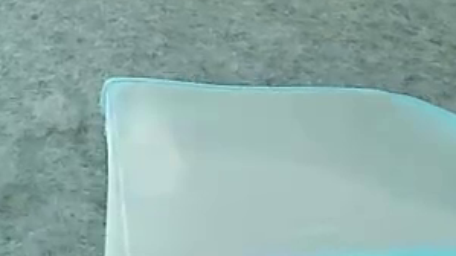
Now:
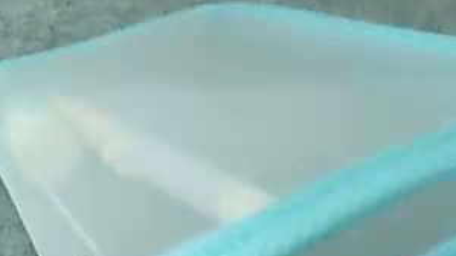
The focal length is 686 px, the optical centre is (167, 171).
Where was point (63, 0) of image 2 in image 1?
[310, 38]
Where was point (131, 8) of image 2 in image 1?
[377, 63]
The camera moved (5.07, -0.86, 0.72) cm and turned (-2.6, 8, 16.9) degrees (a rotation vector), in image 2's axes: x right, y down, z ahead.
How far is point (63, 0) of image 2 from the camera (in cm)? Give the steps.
Match in image 1: (310, 38)
Lens distortion: small
Corrected for the turn = (310, 38) rotated by (2.6, -8, -16.9) degrees = (166, -14)
Shift in x = 166 - 63 = 103 px
Pixels from centre = 166 - 167 = -1 px
Depth = (focal length × move right - pixels from centre × move ahead) / shift = (686 × 5.07 - (-1) × 0.72) / 103 = (3478.02 - (-0.72)) / 103 = 3478.74 / 103 = 33.8 cm
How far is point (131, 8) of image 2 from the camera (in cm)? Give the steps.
Match in image 1: (377, 63)
Lens distortion: small
Corrected for the turn = (377, 63) rotated by (2.6, -8, -16.9) degrees = (235, -7)
Shift in x = 235 - 131 = 104 px
Pixels from centre = 235 - 167 = 68 px
Depth = (focal length × move right - pixels from centre × move ahead) / shift = (686 × 5.07 - 68 × 0.72) / 104 = (3478.02 - 48.96) / 104 = 3429.06 / 104 = 33.0 cm
